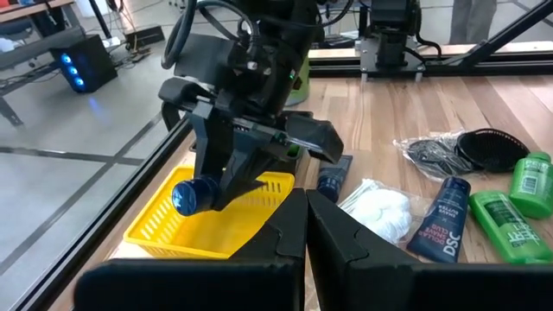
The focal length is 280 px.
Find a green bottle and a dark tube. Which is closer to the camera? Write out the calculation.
Green bottle: pixel (523, 249), depth: about 25.0 cm
Dark tube: pixel (333, 172), depth: about 36.3 cm
Compare the depths: 25.0 < 36.3
Closer: green bottle
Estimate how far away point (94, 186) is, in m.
1.77
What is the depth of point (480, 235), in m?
0.29
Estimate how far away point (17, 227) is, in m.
1.57
